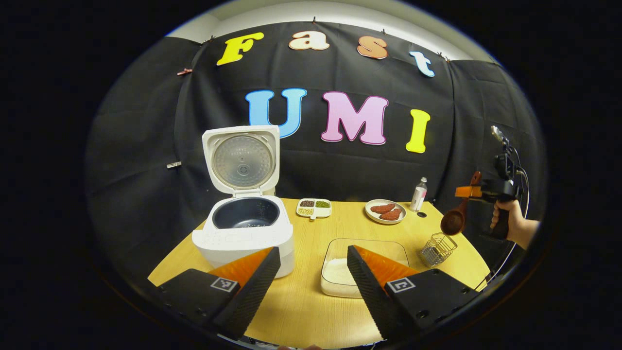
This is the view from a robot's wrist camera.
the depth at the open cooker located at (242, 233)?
27.6 centimetres

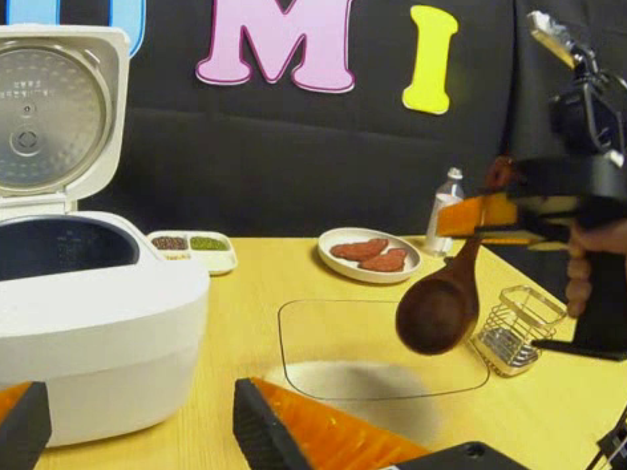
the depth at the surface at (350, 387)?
47.5 centimetres

